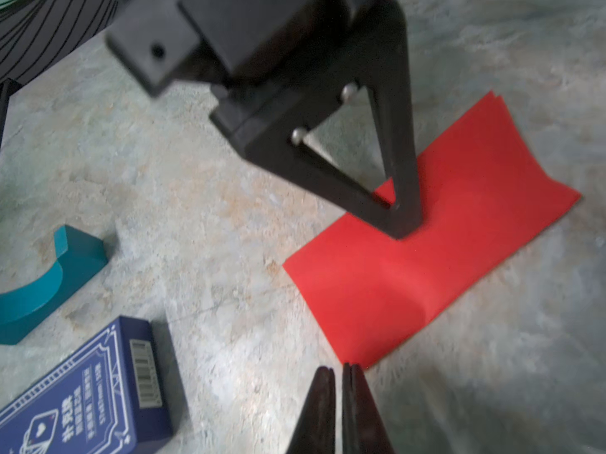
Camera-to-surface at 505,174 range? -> 12.0 cm
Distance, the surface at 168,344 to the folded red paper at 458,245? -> 15.2 cm
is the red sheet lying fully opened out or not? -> no, it's folded over on itself.
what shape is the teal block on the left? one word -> arch
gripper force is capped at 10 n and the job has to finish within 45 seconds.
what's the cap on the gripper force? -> 10 n
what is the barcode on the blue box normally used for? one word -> scanning
